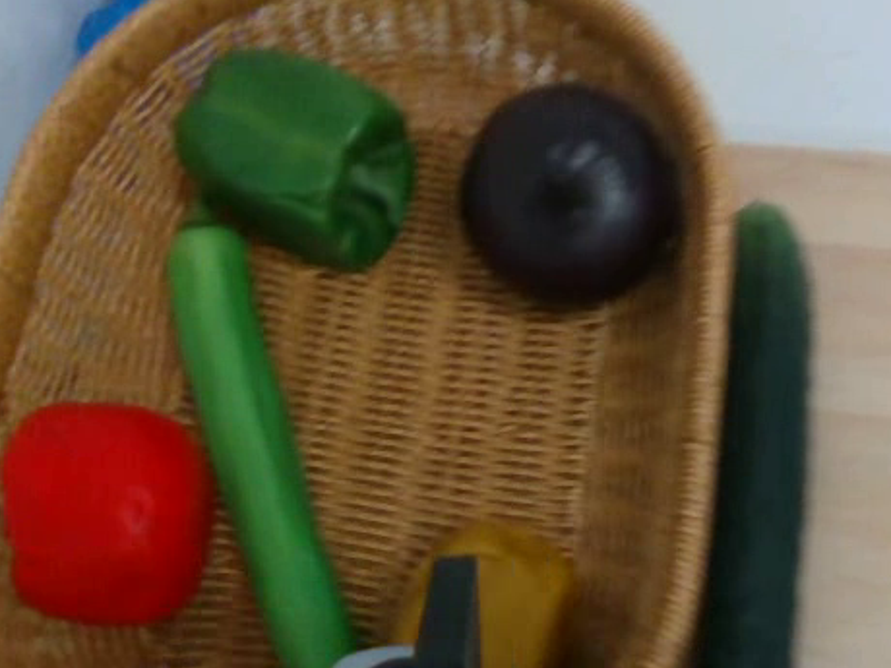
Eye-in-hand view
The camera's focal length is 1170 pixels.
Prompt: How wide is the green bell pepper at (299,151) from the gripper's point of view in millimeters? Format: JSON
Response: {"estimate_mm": 90}

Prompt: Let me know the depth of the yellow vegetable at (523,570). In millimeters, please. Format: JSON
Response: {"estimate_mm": 388}

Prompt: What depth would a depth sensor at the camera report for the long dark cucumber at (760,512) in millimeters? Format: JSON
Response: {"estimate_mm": 407}

